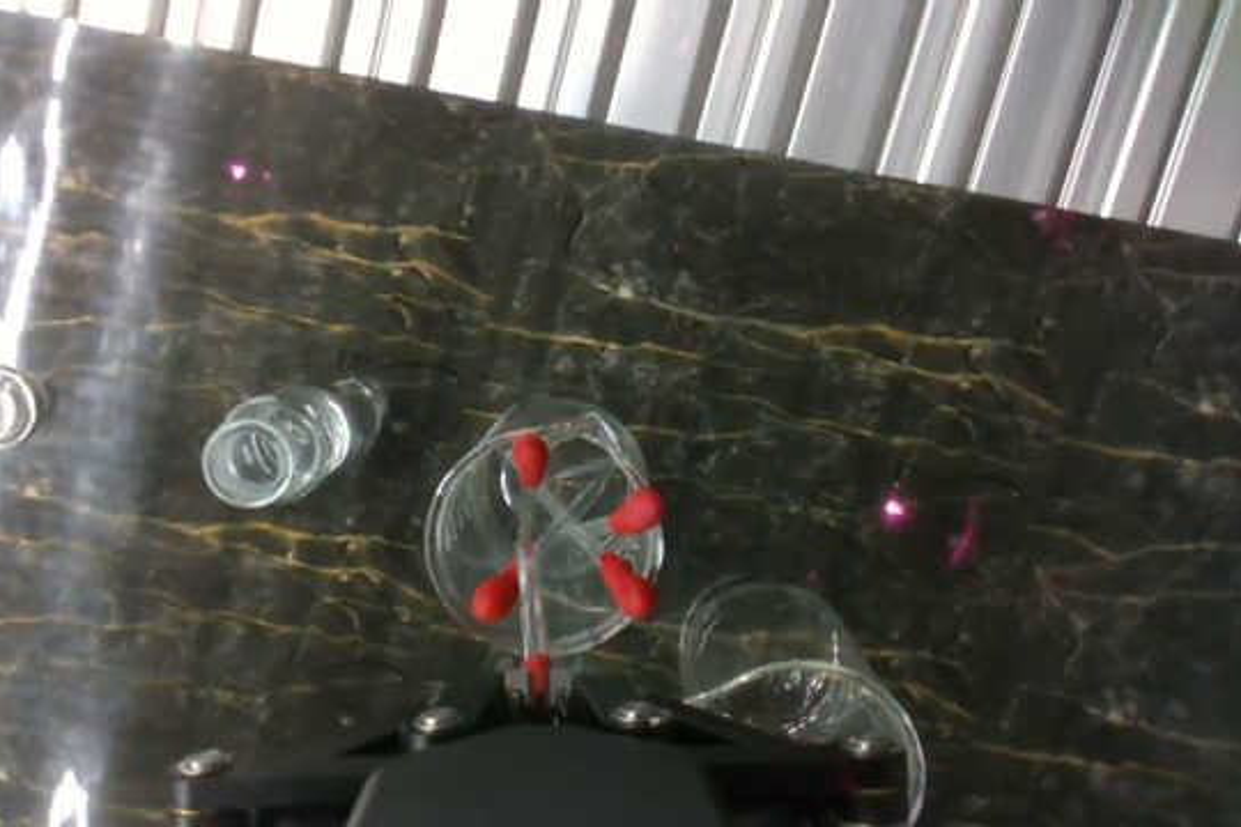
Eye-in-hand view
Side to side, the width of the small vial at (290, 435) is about 0.045 meters.
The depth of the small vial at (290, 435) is 0.417 meters.
